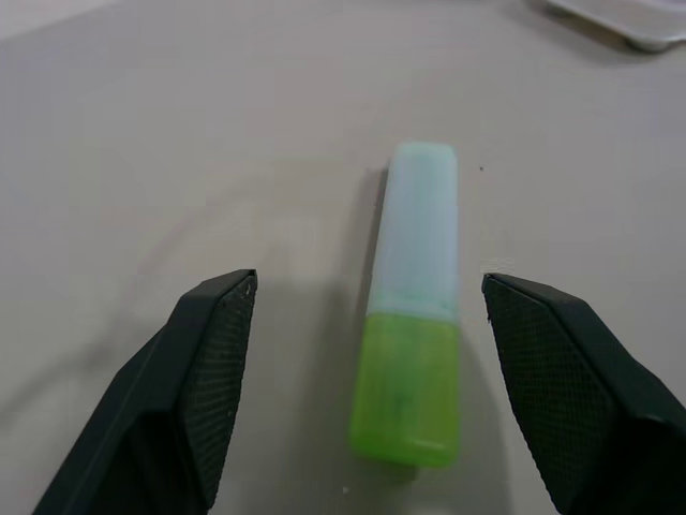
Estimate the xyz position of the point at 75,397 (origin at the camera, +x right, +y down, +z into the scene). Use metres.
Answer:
(-0.070, 0.037, 0.111)

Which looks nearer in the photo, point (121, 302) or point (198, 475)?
point (198, 475)

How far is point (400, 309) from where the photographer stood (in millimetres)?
104

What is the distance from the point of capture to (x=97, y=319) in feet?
0.41

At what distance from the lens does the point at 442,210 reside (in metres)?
0.13

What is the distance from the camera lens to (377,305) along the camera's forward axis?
106mm

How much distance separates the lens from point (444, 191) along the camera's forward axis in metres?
0.13

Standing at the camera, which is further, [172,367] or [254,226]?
[254,226]

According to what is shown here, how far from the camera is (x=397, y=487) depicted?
0.09 metres

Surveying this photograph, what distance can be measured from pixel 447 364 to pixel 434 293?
0.02m

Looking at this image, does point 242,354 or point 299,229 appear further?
point 299,229

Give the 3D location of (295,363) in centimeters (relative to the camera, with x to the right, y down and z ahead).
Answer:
(-1.2, 2.7, 11.1)

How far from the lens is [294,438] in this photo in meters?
0.10

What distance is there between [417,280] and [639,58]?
0.20m

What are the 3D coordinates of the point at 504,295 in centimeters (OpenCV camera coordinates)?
(3.5, 0.8, 9.1)

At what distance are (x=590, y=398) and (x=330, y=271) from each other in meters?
0.08

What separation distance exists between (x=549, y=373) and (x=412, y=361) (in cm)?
3.0

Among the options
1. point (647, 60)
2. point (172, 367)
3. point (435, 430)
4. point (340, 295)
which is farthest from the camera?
point (647, 60)

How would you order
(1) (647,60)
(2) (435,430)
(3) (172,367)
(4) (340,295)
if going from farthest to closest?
(1) (647,60) → (4) (340,295) → (2) (435,430) → (3) (172,367)

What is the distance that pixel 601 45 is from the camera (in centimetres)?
22.2

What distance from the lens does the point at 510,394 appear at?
0.09 meters

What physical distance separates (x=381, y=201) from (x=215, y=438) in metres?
0.10

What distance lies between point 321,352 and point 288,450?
2.7 centimetres
